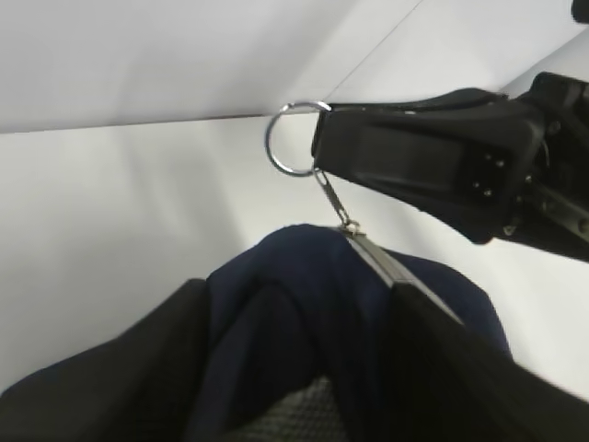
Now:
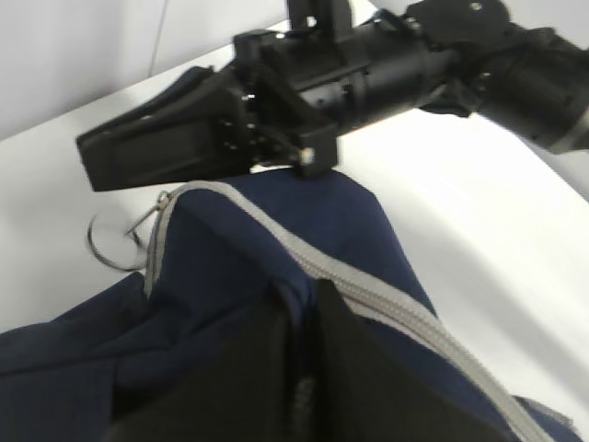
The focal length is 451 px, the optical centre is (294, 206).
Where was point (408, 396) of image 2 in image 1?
on the gripper
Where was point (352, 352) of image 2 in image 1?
on the gripper
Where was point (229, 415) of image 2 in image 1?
on the gripper
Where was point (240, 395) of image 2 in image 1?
on the gripper
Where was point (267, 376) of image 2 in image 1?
on the gripper
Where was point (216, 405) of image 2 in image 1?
on the gripper
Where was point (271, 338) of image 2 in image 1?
on the gripper
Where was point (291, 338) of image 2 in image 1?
on the gripper
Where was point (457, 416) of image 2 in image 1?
on the gripper
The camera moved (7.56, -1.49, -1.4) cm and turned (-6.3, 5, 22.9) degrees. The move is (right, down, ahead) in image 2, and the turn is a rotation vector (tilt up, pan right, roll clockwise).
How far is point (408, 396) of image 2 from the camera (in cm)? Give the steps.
In image 1: it moves with the camera, so can't triangulate
Depth by eye ≈ 6.7 cm
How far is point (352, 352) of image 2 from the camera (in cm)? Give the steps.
In image 1: it moves with the camera, so can't triangulate
Depth by eye ≈ 8.2 cm
